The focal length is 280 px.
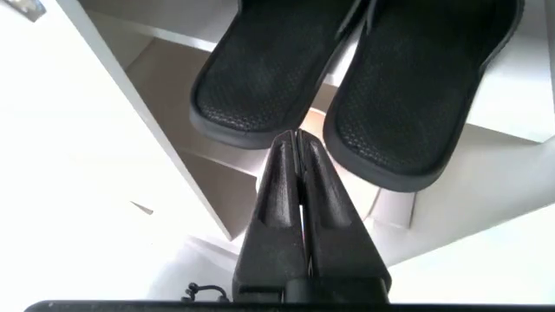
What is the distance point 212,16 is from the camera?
27.2 centimetres

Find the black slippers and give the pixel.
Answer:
(286, 69)

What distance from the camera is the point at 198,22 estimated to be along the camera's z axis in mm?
271

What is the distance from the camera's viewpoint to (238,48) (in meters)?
0.24
